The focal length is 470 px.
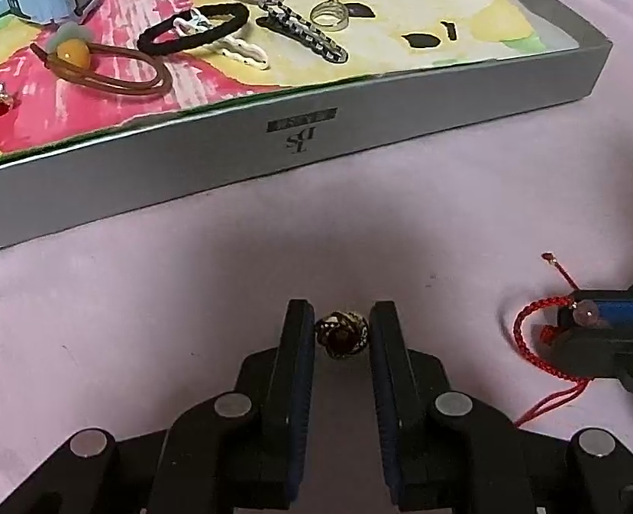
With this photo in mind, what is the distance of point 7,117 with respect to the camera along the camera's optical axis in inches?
6.42

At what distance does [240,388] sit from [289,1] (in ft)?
0.74

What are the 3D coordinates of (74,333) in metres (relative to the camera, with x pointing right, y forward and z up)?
(-0.072, 0.126, -0.024)

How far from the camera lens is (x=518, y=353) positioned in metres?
0.14

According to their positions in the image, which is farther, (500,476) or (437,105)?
(437,105)

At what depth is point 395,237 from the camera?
15.9cm

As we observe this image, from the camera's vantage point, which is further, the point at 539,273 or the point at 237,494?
the point at 539,273

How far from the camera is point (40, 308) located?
0.419ft

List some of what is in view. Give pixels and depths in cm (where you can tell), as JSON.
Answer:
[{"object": "small brown ring", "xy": [342, 334]}, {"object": "desk", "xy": [43, 353], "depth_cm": 12.1}, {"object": "blue watch", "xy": [43, 1], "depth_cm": 18.4}, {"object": "silver tray", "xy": [226, 162], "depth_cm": 14.7}, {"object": "black hair tie", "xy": [195, 30]}, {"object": "black-and-white clip", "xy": [306, 32], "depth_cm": 21.2}]

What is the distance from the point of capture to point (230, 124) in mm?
131

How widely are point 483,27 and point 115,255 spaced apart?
0.778ft

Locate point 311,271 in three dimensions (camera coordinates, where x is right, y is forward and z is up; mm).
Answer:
(-1, 148, -5)

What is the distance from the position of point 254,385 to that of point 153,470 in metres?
0.03

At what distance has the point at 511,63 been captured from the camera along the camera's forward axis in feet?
0.53

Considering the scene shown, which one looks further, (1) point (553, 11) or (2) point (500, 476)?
(1) point (553, 11)

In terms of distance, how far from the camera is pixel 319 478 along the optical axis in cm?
11.3

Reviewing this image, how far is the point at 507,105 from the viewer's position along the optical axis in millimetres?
192
